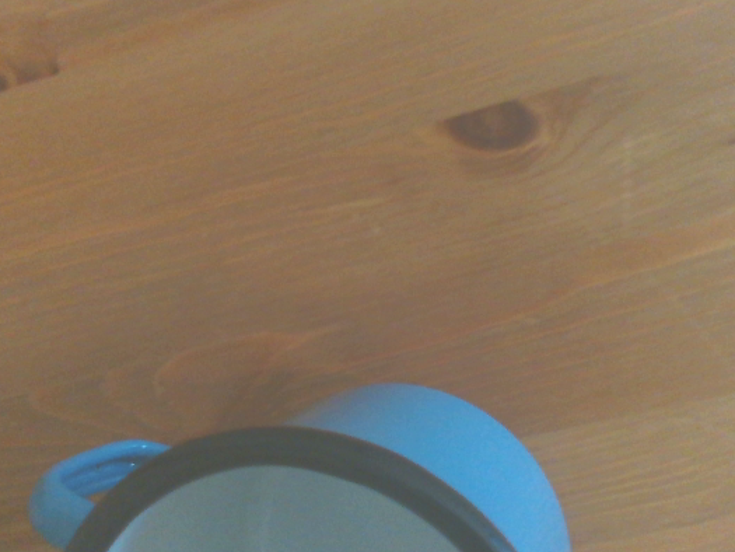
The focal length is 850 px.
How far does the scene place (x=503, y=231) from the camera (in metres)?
0.233

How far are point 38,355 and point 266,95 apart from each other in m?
0.101

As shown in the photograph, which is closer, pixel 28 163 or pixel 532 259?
pixel 532 259

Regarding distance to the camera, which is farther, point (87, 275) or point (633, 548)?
point (87, 275)

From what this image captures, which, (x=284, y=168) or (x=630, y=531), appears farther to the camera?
(x=284, y=168)

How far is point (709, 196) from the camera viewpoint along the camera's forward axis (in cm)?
22.5

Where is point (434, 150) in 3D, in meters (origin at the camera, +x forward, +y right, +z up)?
(0.237, 0.019, 0.035)

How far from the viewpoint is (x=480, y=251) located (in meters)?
0.233

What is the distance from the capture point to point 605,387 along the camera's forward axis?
22.6cm

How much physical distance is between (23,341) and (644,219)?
0.180 m

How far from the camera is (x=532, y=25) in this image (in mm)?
235

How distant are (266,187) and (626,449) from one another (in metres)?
0.122

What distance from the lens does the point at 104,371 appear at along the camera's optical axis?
248 millimetres

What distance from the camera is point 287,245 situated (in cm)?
24.2

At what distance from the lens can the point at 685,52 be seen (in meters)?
0.228

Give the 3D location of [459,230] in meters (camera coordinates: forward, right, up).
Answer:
(0.235, 0.026, 0.013)

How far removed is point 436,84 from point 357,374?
8.4cm

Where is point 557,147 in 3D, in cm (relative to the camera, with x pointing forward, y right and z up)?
(23.2, 5.2, 3.5)

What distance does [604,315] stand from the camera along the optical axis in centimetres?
22.7

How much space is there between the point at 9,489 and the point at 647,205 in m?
0.198
